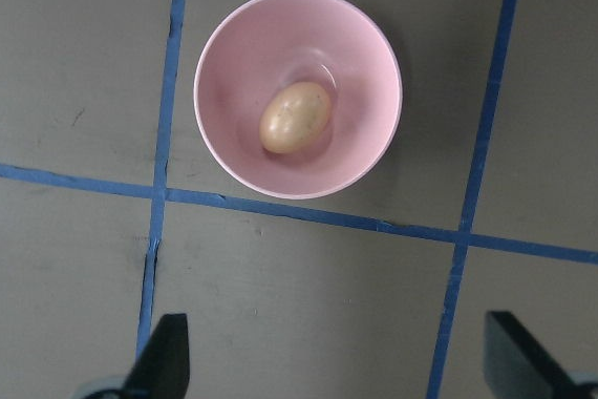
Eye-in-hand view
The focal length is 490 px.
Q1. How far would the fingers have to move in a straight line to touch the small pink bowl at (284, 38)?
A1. 230 millimeters

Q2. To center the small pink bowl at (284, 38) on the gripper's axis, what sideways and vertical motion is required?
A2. left: 20 millimeters / up: 117 millimeters

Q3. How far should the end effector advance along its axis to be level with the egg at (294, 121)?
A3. 186 millimeters

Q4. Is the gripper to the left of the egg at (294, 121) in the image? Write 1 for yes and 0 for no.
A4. 0

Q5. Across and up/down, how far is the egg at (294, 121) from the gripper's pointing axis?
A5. left: 13 millimeters / up: 58 millimeters

